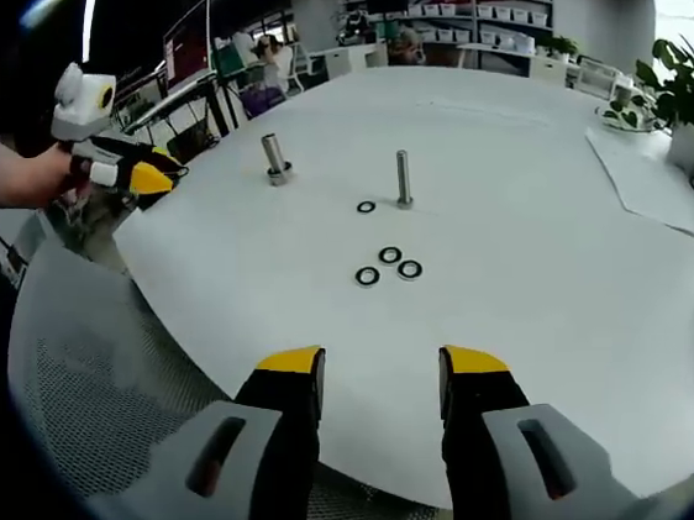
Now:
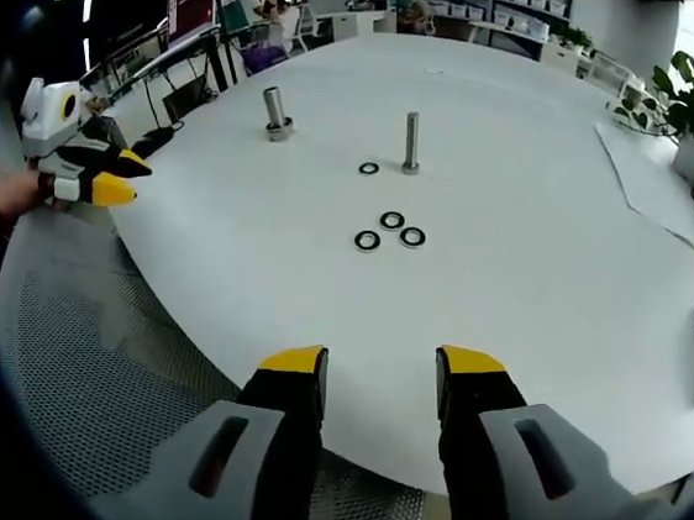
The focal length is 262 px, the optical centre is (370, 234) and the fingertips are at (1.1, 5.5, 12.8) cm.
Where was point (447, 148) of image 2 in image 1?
[439, 180]
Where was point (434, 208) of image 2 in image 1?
[430, 239]
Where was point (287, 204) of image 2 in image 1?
[290, 246]
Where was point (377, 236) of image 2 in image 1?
[376, 271]
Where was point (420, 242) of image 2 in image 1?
[417, 274]
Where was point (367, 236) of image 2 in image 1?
[367, 272]
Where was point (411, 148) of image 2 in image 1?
[404, 185]
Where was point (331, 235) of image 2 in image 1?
[333, 273]
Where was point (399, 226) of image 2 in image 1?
[397, 260]
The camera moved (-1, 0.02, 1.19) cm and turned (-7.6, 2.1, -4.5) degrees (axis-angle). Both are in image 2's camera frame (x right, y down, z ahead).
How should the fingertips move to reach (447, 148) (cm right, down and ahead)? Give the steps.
Same point in image 1: (439, 180)
Lens distortion: too large to triangulate
Depth ~ 27.1 cm
Right of the camera ~ 8.5 cm
Down from the camera ~ -9.5 cm
From the fingertips = (right, down, depth) - fingertips = (8.5, -9.5, 27.1) - (1.1, 5.5, 12.8) = (7.4, -15.0, 14.3) cm
If I closed now, would that point be between the fingertips? no
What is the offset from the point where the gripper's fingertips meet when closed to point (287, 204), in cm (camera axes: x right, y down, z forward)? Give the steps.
Same point in image 1: (290, 246)
Lens distortion: small
Corrected for the turn = (290, 246) rotated by (7.6, -2.1, 4.5) degrees = (280, 204)
Parallax in x = 280 - 287 = -7 px, too small to triangulate
Depth ~ 22.9 cm
Right of the camera ~ -7.6 cm
Down from the camera ~ -2.7 cm
From the fingertips = (right, down, depth) - fingertips = (-7.6, -2.7, 22.9) - (1.1, 5.5, 12.8) = (-8.7, -8.2, 10.1) cm
If I closed now, would that point be between the fingertips? no
